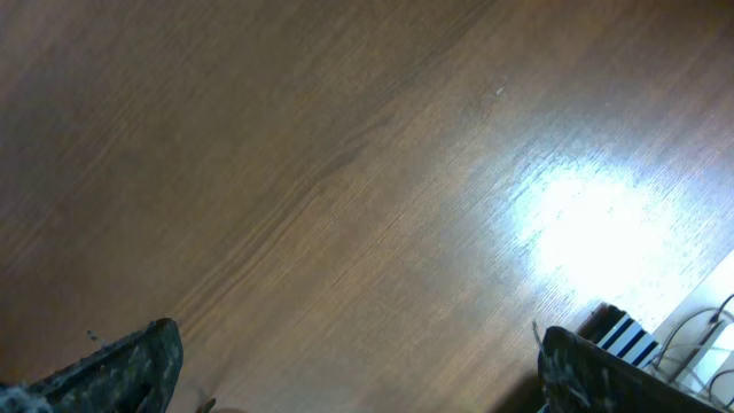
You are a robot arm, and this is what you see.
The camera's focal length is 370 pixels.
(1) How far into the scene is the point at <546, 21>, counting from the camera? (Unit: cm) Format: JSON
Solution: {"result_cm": 36.9}
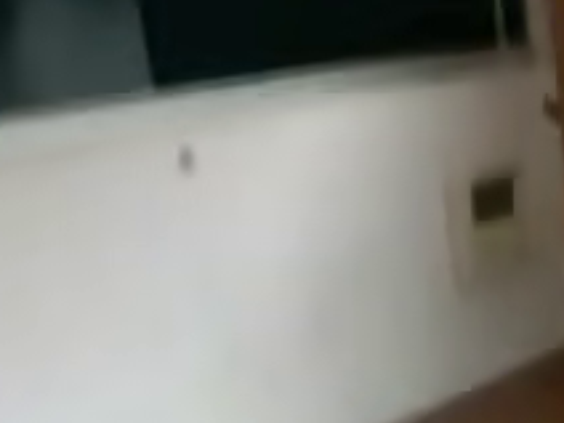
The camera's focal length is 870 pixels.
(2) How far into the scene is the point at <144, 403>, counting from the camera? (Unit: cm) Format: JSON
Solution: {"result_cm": 75.5}
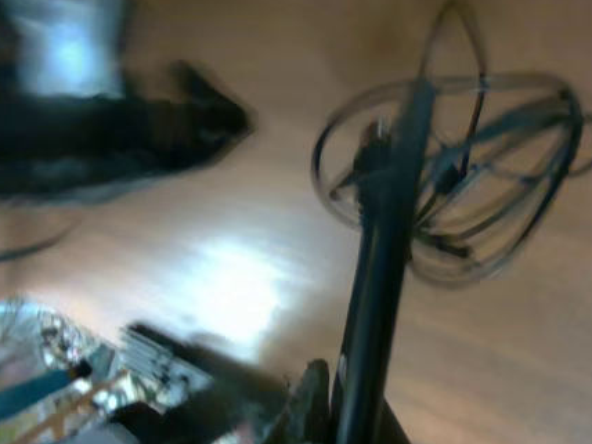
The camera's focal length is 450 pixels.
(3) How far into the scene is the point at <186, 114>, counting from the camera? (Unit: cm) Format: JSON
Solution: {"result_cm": 27.5}
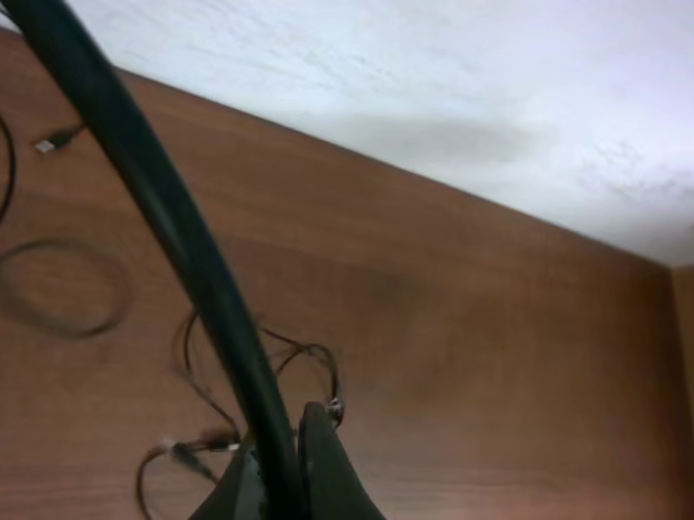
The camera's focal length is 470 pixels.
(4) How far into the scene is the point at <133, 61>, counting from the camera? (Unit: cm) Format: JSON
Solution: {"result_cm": 45.5}
